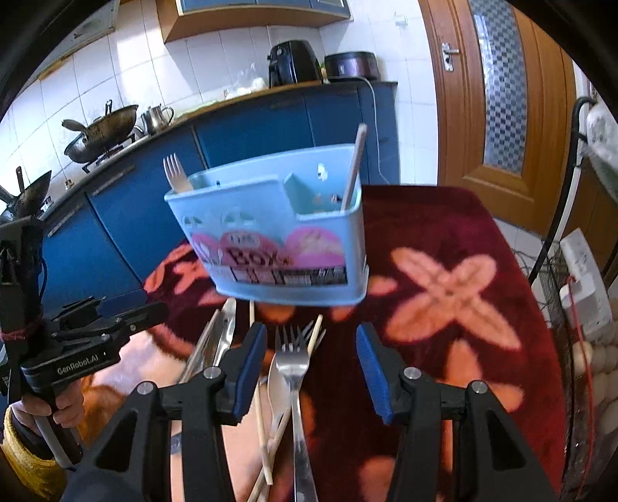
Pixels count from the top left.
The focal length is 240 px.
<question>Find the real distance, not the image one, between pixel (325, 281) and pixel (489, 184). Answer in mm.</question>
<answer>The distance is about 1415 mm.</answer>
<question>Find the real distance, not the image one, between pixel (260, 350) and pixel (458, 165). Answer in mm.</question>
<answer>The distance is about 1524 mm.</answer>
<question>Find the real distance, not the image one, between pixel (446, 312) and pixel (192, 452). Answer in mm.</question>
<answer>The distance is about 227 mm.</answer>
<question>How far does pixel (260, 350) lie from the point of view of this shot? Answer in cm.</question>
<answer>Its depth is about 10.4 cm.</answer>
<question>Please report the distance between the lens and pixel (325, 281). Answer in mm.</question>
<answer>Its depth is about 222 mm.</answer>
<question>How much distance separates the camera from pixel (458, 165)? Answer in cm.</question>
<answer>That's 112.7 cm.</answer>
